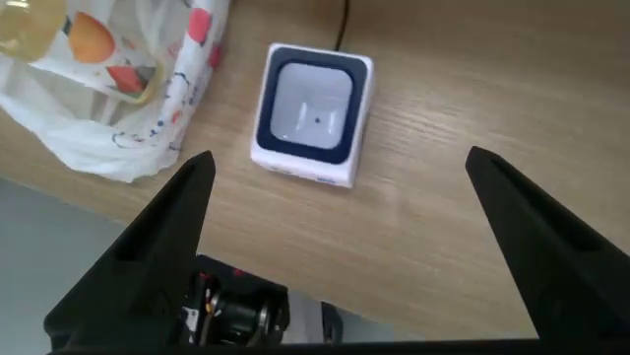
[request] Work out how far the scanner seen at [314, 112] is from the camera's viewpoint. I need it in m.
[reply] I'd say 0.280 m.
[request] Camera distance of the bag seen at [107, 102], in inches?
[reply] Roughly 14.4 in from the viewpoint.
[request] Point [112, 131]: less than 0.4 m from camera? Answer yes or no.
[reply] Yes.
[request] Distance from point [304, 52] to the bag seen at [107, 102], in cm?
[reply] It's about 24.4 cm.
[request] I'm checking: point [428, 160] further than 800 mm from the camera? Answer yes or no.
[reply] No.
